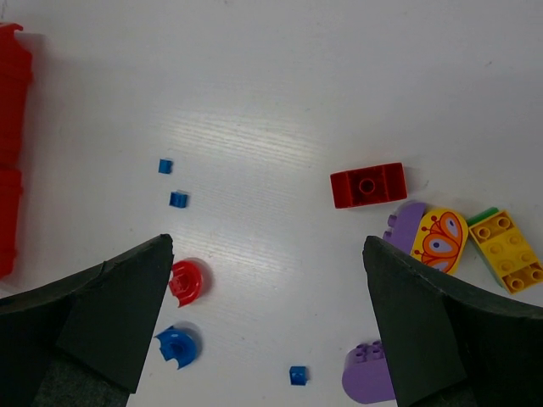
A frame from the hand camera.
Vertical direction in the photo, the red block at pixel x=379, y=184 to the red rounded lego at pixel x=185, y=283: down.
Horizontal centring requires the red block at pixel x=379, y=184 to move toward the left.
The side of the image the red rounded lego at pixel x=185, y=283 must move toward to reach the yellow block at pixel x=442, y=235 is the right.
